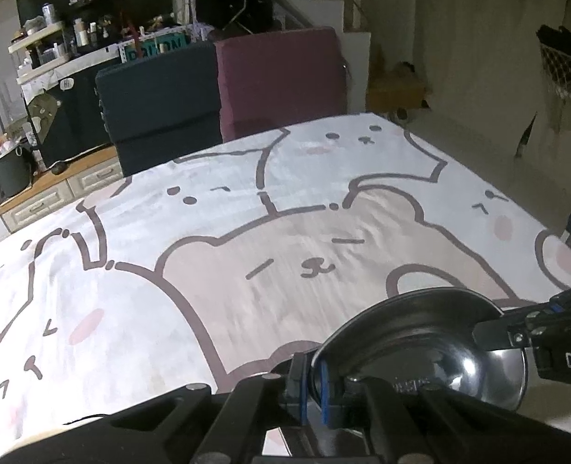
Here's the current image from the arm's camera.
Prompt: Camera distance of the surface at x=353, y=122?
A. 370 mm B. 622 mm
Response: B.

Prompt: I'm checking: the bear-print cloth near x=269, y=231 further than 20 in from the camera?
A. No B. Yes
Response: A.

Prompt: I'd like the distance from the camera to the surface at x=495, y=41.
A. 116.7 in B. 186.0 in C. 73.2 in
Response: C.

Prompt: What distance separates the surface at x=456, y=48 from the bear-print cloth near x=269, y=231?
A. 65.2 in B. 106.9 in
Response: B.

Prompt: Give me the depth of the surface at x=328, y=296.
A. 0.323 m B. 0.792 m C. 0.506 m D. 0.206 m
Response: A.

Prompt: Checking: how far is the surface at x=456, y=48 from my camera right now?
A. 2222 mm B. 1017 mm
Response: A.

